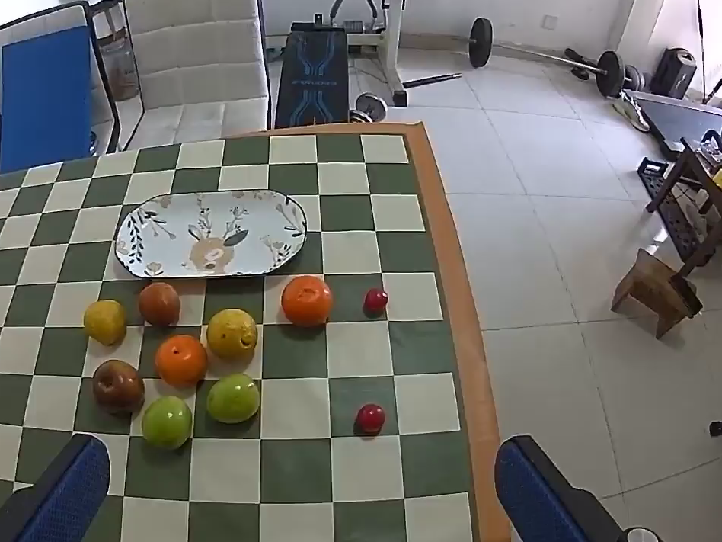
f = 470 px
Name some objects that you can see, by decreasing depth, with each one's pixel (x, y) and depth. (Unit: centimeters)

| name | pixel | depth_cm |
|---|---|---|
| barbell | [612, 76] | 200.9 |
| small wooden stool | [658, 287] | 123.7 |
| white floral plate | [237, 232] | 66.5 |
| small red fruit | [375, 301] | 58.7 |
| orange fruit | [305, 300] | 55.9 |
| yellow fruit | [103, 321] | 55.0 |
| yellow fruit | [231, 334] | 53.3 |
| orange fruit | [180, 360] | 52.1 |
| small red fruit | [370, 419] | 50.8 |
| green apple | [234, 398] | 50.3 |
| green apple | [167, 422] | 48.6 |

